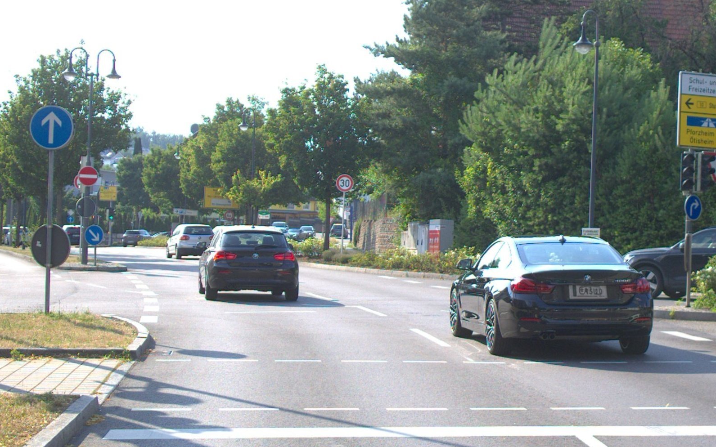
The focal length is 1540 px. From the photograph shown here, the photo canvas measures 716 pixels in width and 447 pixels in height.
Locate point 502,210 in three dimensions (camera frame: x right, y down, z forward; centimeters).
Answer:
(440, -38, 4708)

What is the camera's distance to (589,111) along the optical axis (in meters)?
41.5

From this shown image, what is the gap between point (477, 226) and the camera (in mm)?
49267

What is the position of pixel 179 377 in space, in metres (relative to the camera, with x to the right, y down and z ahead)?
(-1.71, 1.47, 14.77)

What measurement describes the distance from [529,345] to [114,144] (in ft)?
137

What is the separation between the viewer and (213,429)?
11.3 m

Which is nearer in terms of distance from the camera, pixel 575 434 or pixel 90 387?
pixel 575 434

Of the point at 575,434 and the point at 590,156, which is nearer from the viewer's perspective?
the point at 575,434

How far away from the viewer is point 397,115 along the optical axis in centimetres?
5759

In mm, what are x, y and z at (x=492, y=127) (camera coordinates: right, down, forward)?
(4093, -2921, 47093)

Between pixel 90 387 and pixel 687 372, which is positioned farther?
pixel 687 372

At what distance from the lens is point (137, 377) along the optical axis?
48.5 ft

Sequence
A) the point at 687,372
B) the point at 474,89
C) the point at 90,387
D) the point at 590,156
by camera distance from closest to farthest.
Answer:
the point at 90,387 < the point at 687,372 < the point at 590,156 < the point at 474,89

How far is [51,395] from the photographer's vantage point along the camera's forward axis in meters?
11.9

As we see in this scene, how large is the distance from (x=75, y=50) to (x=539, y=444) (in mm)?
49256

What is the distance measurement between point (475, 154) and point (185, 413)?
42.7 meters

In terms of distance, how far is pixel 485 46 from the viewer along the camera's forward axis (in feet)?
187

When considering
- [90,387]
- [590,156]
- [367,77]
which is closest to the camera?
[90,387]

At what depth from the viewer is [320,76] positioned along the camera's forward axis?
5803 cm

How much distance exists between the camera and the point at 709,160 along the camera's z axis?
1547 inches

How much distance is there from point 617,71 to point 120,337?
1037 inches

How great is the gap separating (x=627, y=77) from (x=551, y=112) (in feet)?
10.9

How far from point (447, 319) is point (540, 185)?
21.6 m
